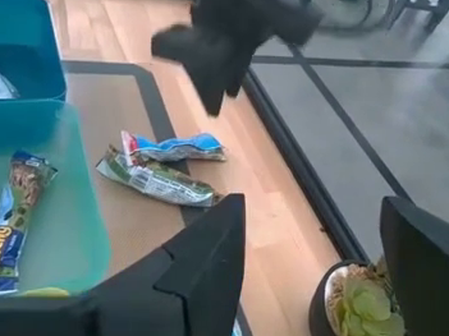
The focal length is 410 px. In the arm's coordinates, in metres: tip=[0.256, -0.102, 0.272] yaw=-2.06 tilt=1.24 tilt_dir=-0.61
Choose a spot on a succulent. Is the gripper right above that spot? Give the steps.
Succulent: pixel (369, 311)
Where the gripper would land: below the image
Error right in the image ≈ 0.153 m
Error up in the image ≈ 0.102 m
Image right, in the arm's axes = (cos(yaw), sin(yaw)) = (cos(-2.06), sin(-2.06)) = (-0.470, -0.883)
Image up, in the arm's axes = (-sin(yaw), cos(yaw)) = (0.883, -0.470)
Move = error right × image right + error up × image up = 0.153 × (-0.470, -0.883) + 0.102 × (0.883, -0.470) = (0.018, -0.183) m
Target = tip + move = (0.256, -0.102) + (0.018, -0.183) = (0.274, -0.285) m
Distance to move = √(0.018² + (-0.183)²) = 0.184 m
Lined up (within 0.02 m)? 0.184 ≥ 0.02, so no
